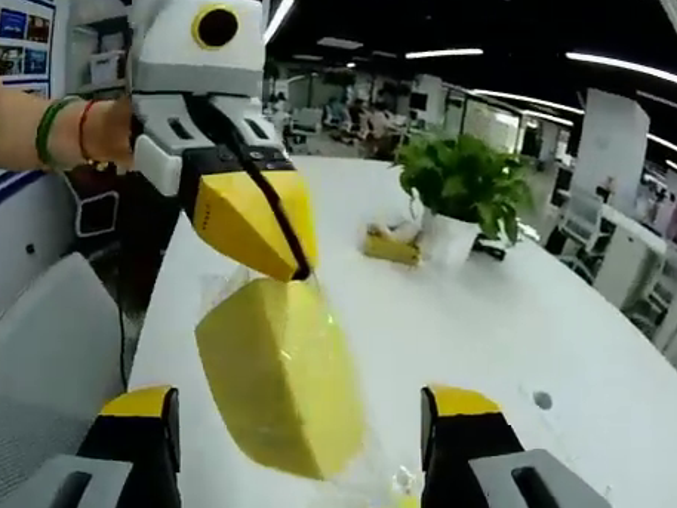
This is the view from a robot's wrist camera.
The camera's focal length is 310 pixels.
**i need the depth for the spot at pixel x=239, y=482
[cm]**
25.1 centimeters

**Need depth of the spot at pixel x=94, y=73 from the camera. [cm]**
150.8 centimeters

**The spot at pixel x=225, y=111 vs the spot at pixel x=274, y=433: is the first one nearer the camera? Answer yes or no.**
no

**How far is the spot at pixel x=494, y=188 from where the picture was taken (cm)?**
61.8 centimeters

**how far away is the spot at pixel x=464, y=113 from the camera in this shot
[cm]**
511.6 centimeters

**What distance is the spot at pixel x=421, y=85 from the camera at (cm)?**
501.7 centimeters

